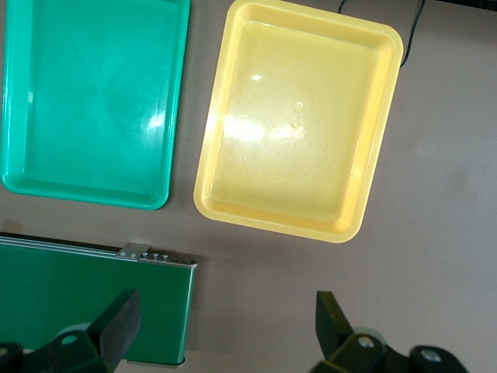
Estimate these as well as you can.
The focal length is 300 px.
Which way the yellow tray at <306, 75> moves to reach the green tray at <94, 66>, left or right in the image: left.
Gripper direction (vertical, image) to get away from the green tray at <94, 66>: down.
